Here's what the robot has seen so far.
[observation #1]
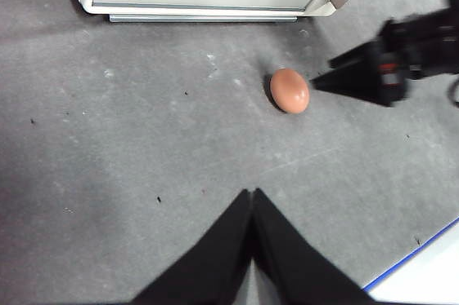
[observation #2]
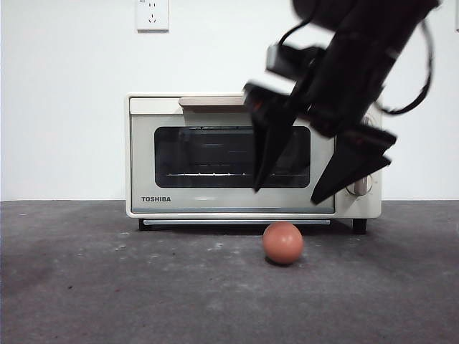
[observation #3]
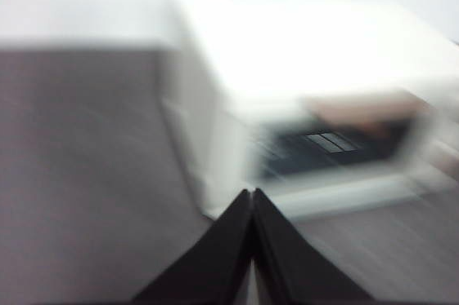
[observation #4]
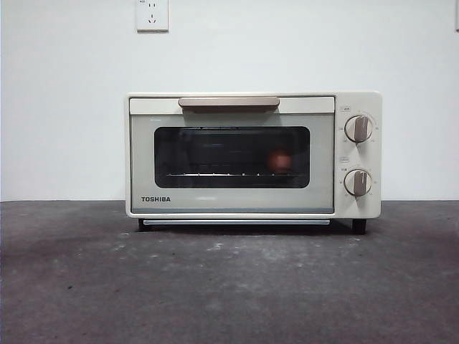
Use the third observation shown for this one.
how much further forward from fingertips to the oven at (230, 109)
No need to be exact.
About 203 millimetres
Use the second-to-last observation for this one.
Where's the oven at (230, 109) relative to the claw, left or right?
Left
